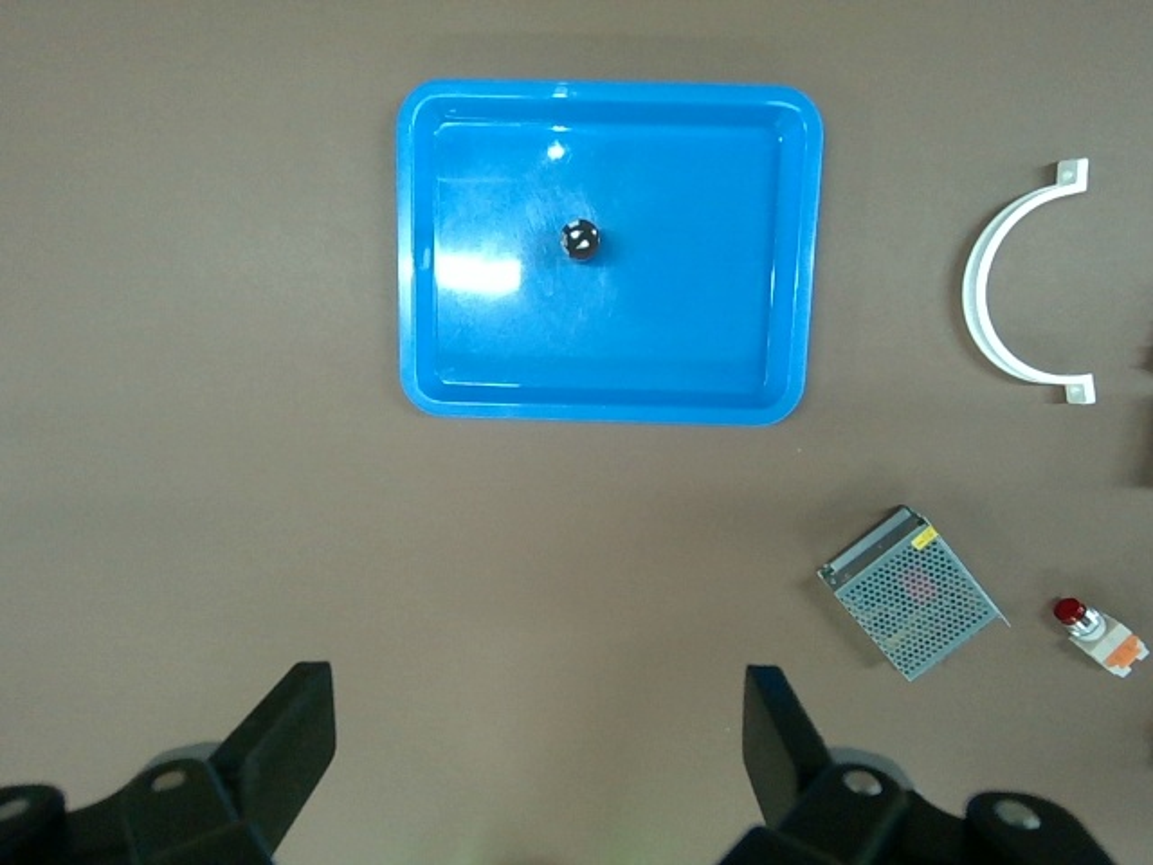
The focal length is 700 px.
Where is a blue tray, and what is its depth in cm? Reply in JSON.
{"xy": [678, 325], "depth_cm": 59.7}
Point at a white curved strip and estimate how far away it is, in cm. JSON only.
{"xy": [1071, 170], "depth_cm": 55.5}
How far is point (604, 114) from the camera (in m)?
0.56
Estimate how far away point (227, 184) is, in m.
0.58
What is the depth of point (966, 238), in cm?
58.1
